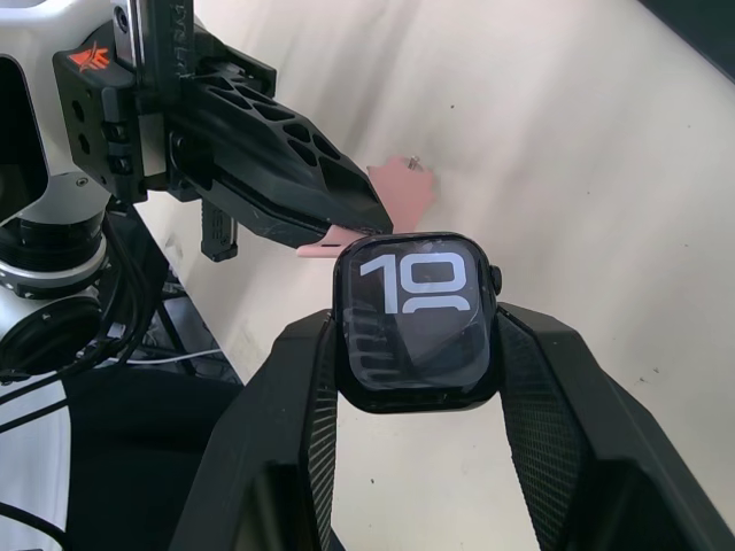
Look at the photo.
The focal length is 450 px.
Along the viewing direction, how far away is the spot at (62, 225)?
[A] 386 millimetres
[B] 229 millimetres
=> B
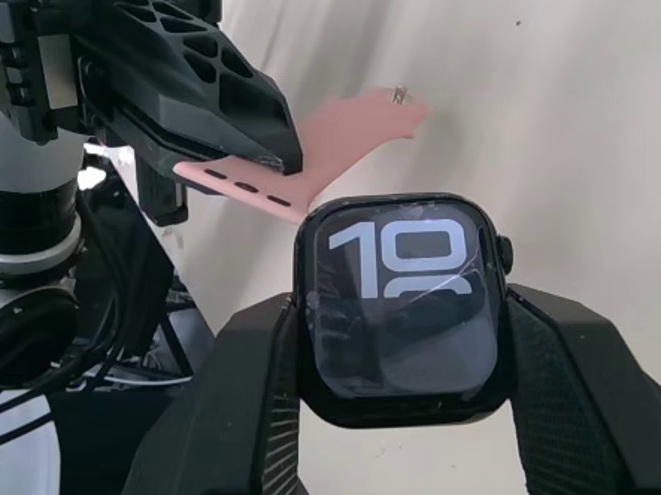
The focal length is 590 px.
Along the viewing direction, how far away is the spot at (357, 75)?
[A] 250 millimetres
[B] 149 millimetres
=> A
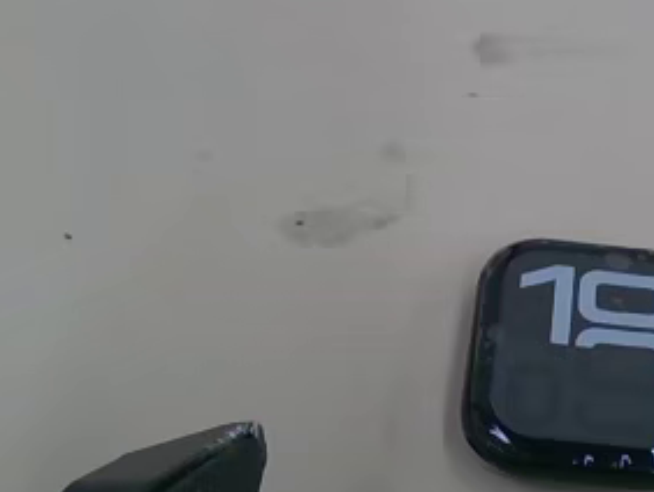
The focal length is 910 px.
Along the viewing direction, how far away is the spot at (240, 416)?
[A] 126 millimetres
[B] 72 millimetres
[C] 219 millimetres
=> A
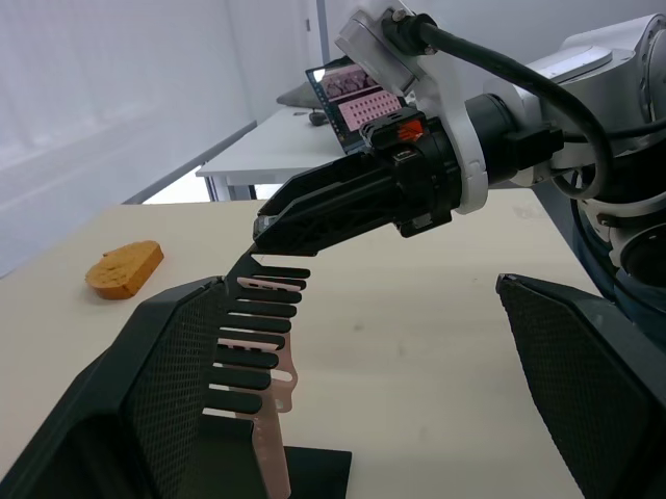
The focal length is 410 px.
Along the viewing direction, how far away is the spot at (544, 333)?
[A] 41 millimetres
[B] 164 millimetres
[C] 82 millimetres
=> C
